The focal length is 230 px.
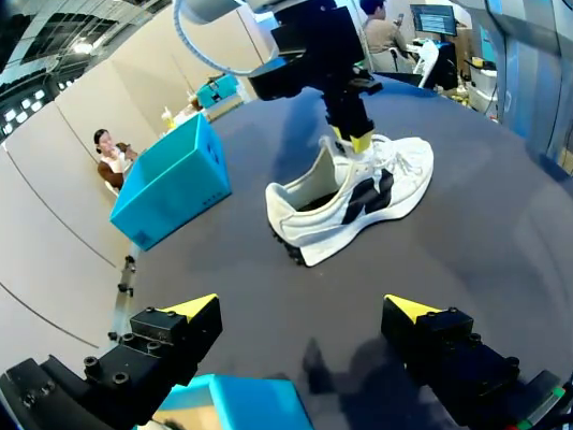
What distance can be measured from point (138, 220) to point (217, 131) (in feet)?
1.801

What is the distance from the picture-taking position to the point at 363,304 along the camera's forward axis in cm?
25.6

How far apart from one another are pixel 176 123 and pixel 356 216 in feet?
6.329

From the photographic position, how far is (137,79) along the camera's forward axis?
181.3 cm

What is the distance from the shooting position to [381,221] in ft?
1.053

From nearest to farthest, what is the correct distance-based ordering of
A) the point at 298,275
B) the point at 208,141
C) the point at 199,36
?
the point at 298,275 → the point at 208,141 → the point at 199,36

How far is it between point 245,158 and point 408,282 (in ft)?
1.680

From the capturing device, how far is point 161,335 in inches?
2.52

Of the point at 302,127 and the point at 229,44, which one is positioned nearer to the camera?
the point at 302,127

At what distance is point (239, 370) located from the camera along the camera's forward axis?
25.6 centimetres

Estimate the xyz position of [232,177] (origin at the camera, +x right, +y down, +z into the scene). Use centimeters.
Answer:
(-14.1, -9.5, 57.1)

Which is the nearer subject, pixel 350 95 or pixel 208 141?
pixel 350 95

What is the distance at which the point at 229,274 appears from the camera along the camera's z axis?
37.3 cm

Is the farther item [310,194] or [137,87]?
[137,87]

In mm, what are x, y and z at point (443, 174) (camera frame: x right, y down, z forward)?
(272, -70, 321)

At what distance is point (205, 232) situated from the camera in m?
0.472

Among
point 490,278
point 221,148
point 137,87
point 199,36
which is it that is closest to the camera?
point 490,278

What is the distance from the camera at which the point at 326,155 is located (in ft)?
0.992

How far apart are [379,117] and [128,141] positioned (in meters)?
2.636

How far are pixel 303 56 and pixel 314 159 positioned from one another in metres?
0.327

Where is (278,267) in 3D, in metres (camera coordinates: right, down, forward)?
(-0.013, 0.080, 0.344)

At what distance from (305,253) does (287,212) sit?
0.234 feet

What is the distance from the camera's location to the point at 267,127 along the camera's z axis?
2.276 ft
